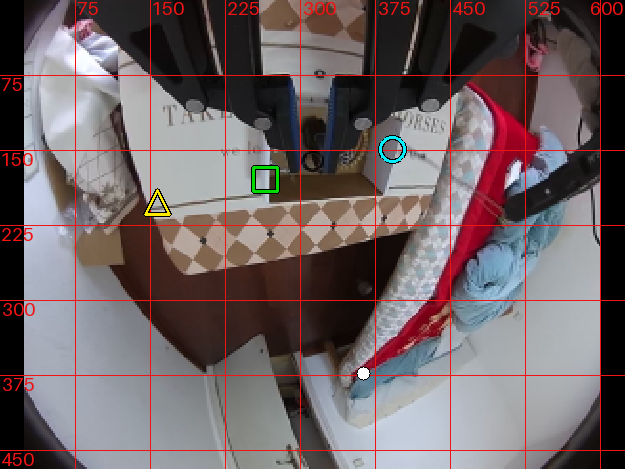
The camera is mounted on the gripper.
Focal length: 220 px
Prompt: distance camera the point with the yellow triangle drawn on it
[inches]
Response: 11.1

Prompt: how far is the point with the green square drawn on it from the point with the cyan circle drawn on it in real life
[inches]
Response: 7.1

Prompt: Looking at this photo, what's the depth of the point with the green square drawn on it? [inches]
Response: 10.0

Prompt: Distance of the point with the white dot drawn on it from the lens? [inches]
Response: 51.2

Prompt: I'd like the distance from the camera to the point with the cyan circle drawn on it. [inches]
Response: 11.4

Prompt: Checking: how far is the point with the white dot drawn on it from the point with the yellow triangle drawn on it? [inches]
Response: 63.5

